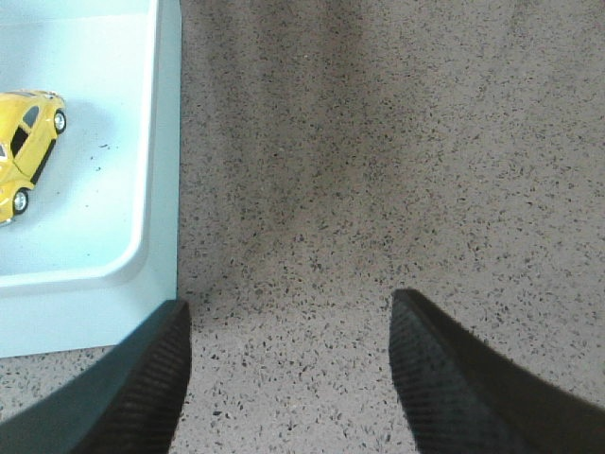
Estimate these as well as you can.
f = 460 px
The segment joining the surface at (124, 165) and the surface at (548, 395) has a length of 30 cm.
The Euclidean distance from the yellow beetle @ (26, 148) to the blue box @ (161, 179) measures 13 cm.
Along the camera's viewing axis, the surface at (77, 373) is 25 cm out.
